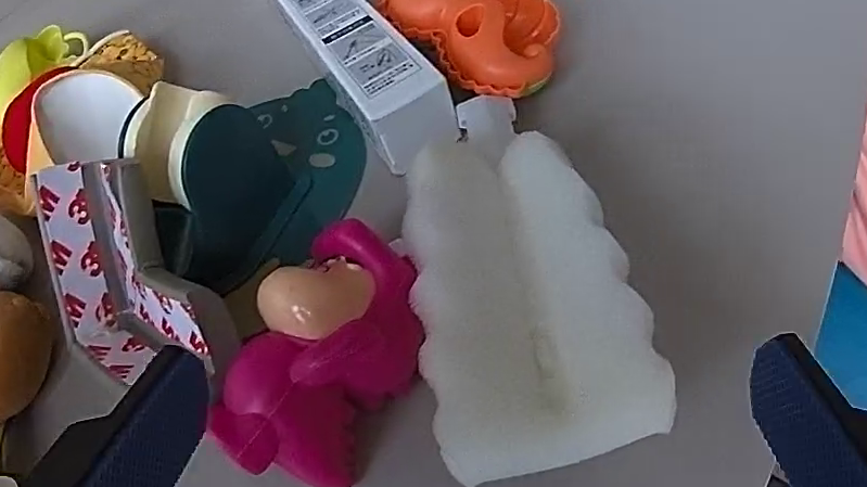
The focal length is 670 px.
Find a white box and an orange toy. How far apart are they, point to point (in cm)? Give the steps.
White box: pixel (399, 100), depth: about 19.6 cm
Orange toy: pixel (454, 1), depth: about 22.7 cm
Difference in the image plane: about 4.0 cm
Depth difference = 22.7 - 19.6 = 3.1 cm
Distance = sqrt(difference in the image plane^2 + depth difference^2) = sqrt(4.0^2 + 3.1^2) = 5.1 cm
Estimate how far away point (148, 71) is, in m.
0.251
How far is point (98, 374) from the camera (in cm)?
17.7
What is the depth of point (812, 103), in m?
0.200
